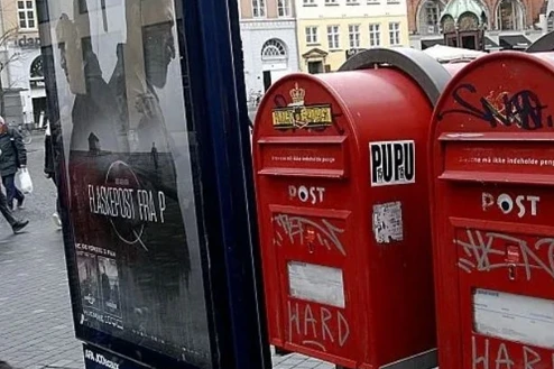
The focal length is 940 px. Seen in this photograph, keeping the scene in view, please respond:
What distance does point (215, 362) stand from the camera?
3807 millimetres

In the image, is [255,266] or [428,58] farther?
[255,266]

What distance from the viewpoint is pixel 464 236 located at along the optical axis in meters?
2.60

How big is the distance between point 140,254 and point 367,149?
1.66 metres

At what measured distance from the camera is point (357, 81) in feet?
10.1

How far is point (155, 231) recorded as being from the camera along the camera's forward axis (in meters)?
4.09

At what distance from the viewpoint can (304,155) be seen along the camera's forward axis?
314 centimetres

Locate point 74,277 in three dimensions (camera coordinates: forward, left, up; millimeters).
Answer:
(4894, 1055, -486)

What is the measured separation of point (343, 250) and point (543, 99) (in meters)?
0.93

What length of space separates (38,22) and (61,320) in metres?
4.05

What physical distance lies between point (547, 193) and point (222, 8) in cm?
172

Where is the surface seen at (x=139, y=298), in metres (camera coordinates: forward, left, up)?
(4.32, 0.63, -0.53)

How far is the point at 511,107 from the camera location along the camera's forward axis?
2.43 metres

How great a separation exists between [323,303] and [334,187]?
0.43 metres

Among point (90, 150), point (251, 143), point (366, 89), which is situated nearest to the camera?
point (366, 89)

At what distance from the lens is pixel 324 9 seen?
6355 cm

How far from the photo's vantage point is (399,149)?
298 centimetres

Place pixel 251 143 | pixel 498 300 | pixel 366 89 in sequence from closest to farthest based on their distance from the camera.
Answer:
pixel 498 300
pixel 366 89
pixel 251 143

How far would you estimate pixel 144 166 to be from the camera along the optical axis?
4083mm

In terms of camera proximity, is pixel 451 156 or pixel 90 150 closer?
pixel 451 156

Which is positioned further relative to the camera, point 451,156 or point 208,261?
point 208,261

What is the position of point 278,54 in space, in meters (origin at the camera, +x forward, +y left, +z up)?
(61.96, -0.11, 8.51)

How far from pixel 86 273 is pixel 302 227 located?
190 cm
